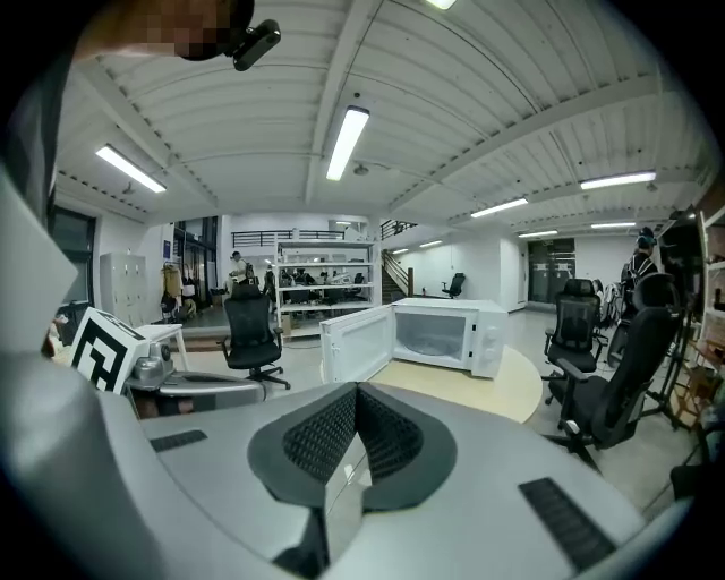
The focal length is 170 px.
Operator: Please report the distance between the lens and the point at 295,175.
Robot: Roughly 2.32 m from the viewpoint.
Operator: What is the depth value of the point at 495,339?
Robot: The camera is 0.48 m from the point at 495,339.
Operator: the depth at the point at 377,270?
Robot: 3.63 m from the camera.
